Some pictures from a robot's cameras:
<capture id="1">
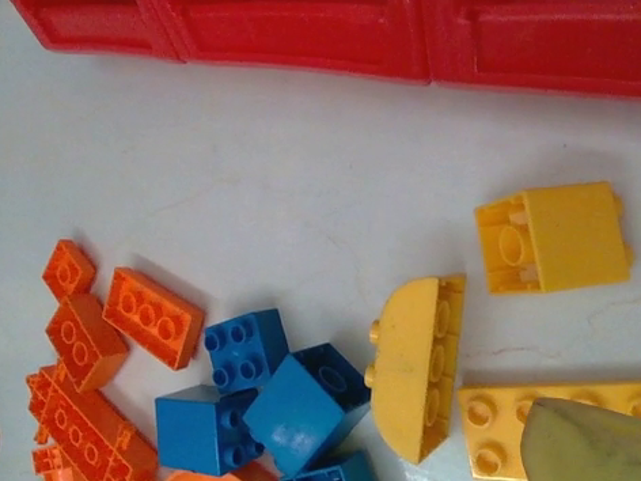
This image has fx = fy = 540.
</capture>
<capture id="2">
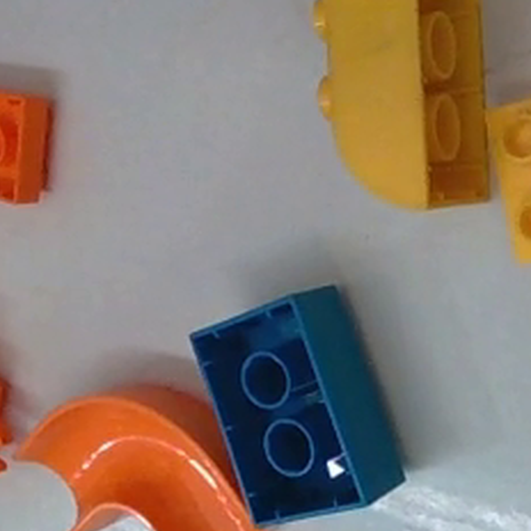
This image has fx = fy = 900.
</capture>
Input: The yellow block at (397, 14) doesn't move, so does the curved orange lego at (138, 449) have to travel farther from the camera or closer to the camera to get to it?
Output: closer
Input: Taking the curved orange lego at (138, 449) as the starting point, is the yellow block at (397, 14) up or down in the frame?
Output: up
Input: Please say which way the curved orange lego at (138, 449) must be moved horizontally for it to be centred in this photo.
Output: right
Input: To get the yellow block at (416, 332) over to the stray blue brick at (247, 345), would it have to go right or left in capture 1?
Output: left
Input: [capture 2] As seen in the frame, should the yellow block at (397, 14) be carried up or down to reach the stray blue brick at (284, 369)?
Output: down
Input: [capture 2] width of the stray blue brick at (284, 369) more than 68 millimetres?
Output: no
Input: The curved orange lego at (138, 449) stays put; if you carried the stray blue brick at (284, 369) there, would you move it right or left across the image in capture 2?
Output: left
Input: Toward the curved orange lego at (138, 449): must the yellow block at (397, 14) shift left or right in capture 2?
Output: left
